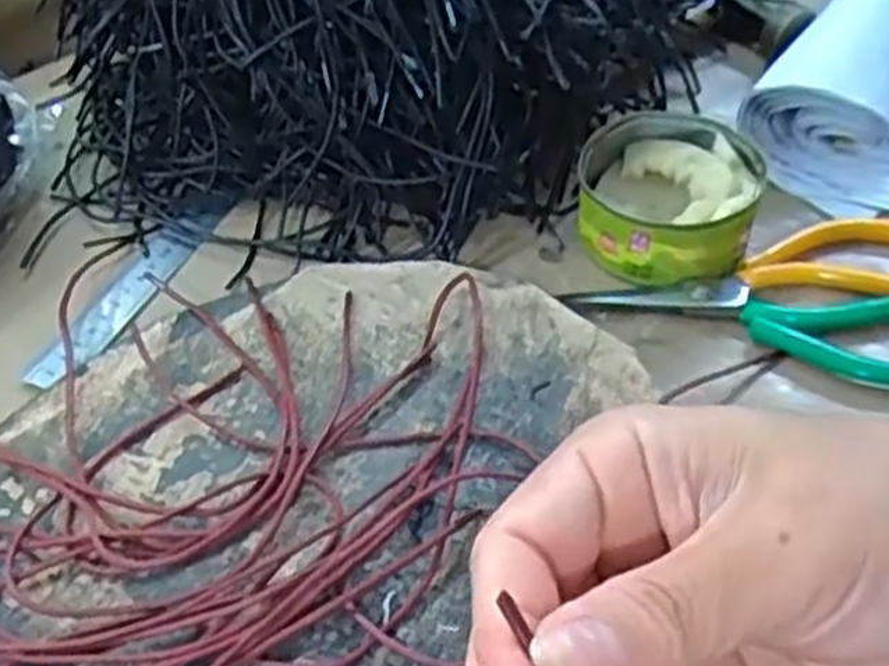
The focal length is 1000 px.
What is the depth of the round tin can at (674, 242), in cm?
47.7
